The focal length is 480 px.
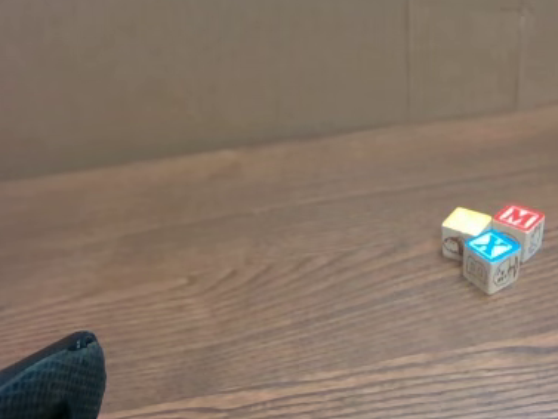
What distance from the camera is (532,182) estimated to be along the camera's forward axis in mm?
443

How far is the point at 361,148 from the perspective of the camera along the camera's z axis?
57.0 centimetres

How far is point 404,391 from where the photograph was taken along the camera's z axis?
280 millimetres

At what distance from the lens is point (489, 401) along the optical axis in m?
0.263

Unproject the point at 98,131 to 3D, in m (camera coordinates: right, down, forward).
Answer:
(-0.225, -0.100, 0.642)

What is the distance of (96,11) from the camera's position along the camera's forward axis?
0.569m

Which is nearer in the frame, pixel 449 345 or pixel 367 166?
pixel 449 345

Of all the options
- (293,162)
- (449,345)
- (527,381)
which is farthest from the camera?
(293,162)

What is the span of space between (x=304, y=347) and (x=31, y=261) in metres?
0.287

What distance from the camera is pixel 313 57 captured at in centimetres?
57.9

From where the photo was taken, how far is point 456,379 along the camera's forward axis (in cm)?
27.9

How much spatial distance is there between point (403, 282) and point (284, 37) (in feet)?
1.132

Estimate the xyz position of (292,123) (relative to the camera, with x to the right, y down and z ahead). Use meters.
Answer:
(0.019, -0.111, 0.624)

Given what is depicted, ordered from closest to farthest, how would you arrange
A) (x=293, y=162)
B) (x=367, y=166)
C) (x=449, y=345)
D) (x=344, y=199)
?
1. (x=449, y=345)
2. (x=344, y=199)
3. (x=367, y=166)
4. (x=293, y=162)

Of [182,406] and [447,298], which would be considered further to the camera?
[447,298]

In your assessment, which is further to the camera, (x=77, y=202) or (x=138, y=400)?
(x=77, y=202)

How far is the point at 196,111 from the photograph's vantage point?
0.622 meters

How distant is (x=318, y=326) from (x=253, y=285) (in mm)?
73

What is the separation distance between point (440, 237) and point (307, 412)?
0.191m

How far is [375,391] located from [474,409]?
0.057m

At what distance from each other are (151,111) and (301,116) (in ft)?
0.612

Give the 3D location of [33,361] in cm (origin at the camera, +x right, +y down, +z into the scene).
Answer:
(-3.7, 2.3, 8.0)

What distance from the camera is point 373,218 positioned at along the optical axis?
441 mm
